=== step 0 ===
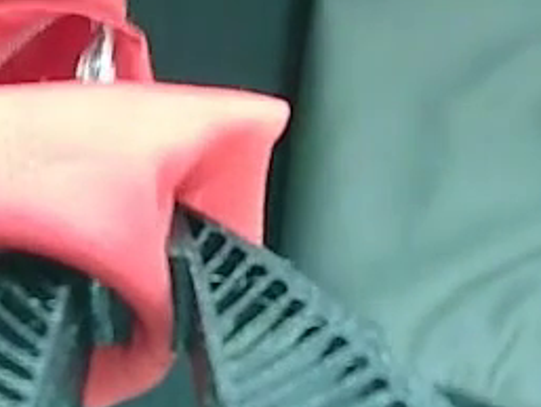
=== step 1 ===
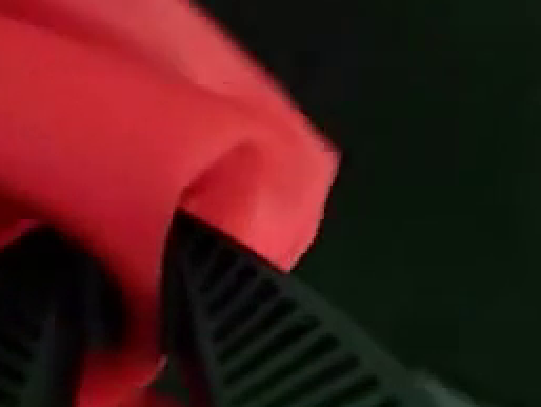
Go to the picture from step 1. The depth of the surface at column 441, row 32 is 26.1 cm.
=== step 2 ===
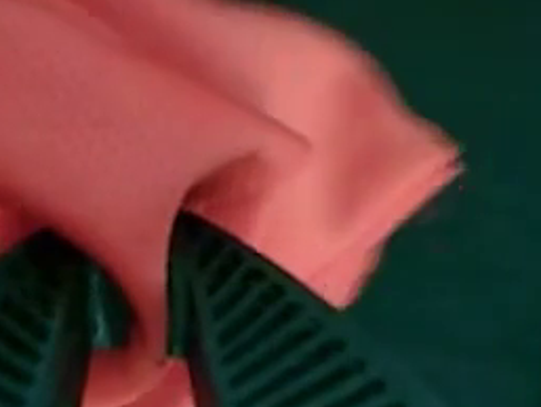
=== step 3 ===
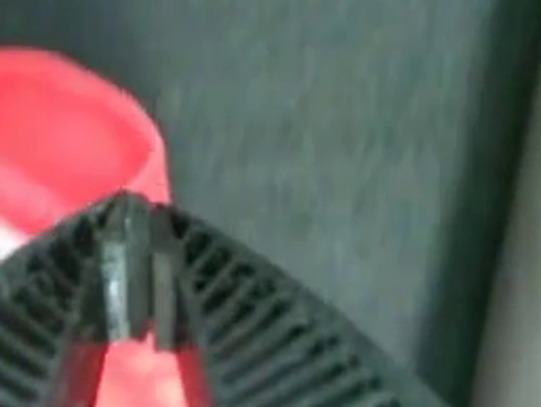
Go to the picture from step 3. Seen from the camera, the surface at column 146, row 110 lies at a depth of 14.0 cm.
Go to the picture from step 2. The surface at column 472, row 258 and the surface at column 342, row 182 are 4.6 cm apart.
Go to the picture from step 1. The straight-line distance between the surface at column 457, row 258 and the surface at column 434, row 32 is 6.1 cm.
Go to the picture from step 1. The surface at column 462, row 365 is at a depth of 24.5 cm.
